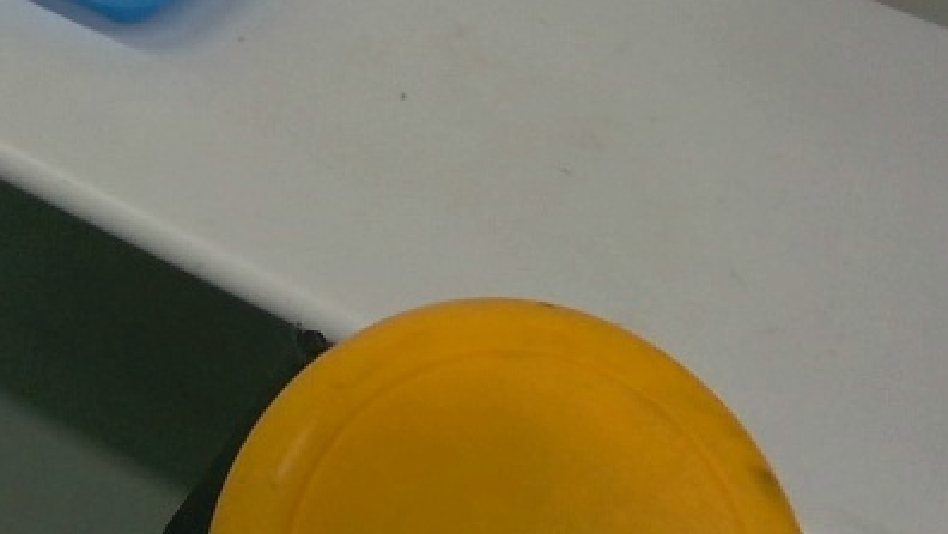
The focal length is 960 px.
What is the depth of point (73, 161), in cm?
47.4
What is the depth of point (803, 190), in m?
0.566
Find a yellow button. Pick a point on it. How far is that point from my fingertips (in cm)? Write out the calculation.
Where the fingertips would meet: pixel (443, 373), depth ≈ 10.1 cm
Yellow button: pixel (513, 525), depth ≈ 6.3 cm
Forward = object depth - fingertip depth = 6.3 - 10.1 = -3.8 cm
Right of the fingertips ≈ 0.1 cm
Down from the fingertips ≈ 0.1 cm
Straight-line distance = √(forward² + right² + down²) = √((-3.8)² + 0.1² + 0.1²) = 3.8 cm
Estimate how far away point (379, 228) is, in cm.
48.2
